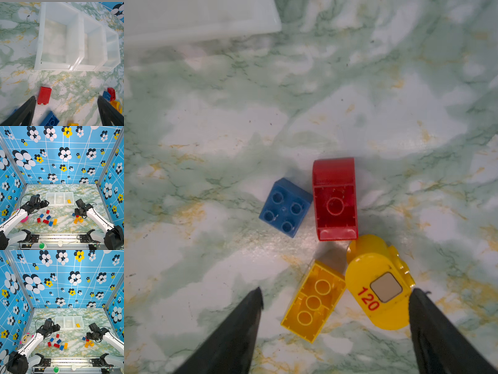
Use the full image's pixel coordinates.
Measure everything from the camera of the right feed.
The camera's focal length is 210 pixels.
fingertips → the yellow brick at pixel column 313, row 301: 0.09 m
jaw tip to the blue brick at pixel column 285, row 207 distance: 0.08 m
